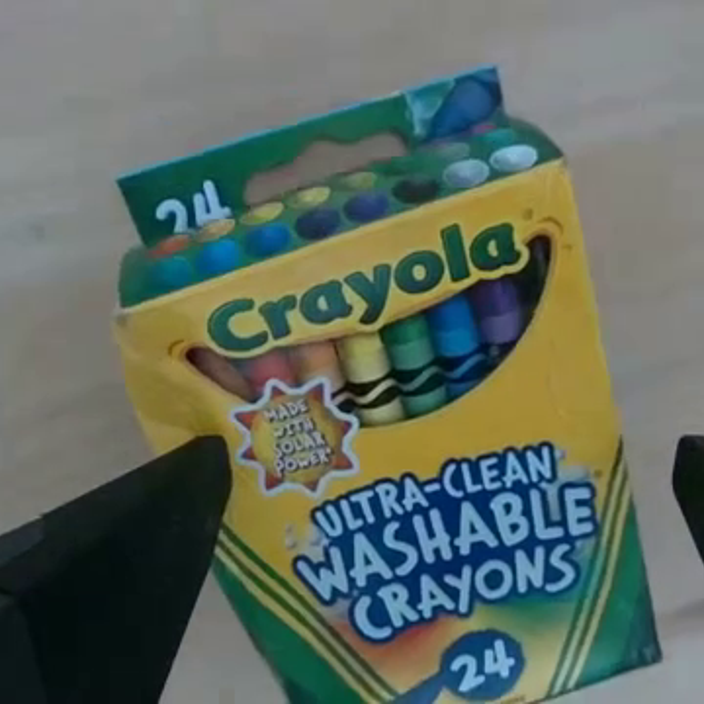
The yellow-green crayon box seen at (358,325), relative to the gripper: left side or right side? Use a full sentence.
With the gripper as reference, the yellow-green crayon box sits to the left.
